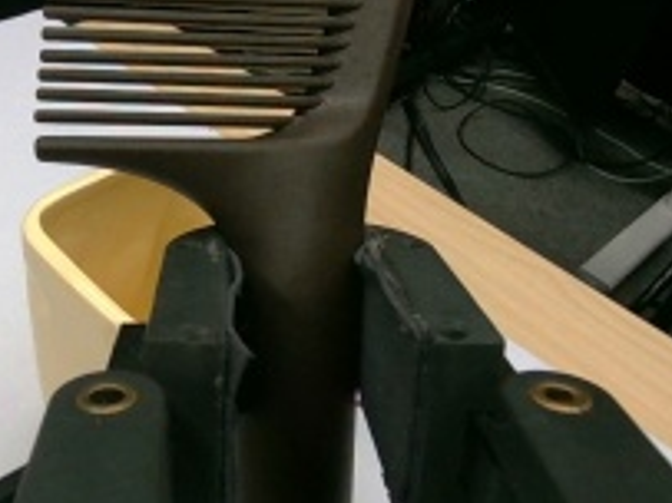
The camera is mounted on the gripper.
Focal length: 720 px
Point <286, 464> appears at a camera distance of 4 inches.
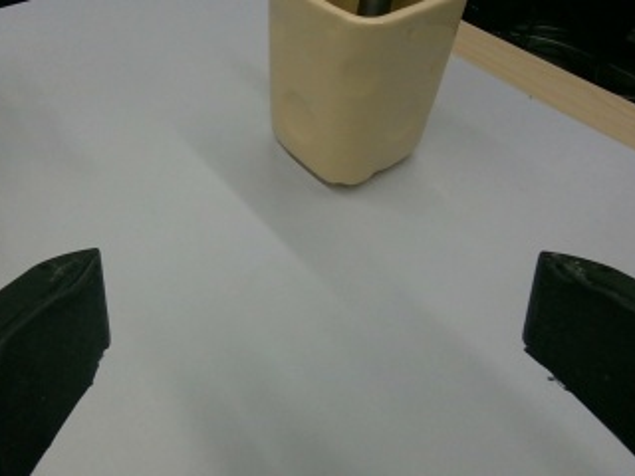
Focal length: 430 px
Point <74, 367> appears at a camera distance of 3 inches.
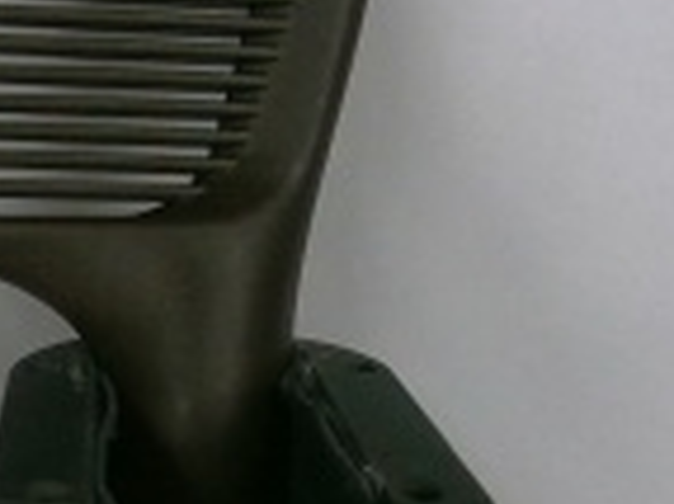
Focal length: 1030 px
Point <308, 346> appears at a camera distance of 4 inches.
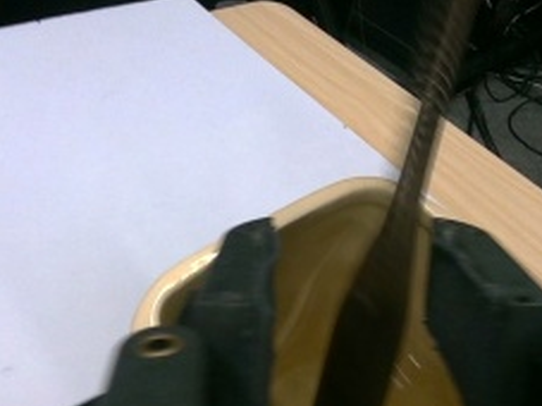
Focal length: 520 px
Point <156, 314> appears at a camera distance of 4 inches.
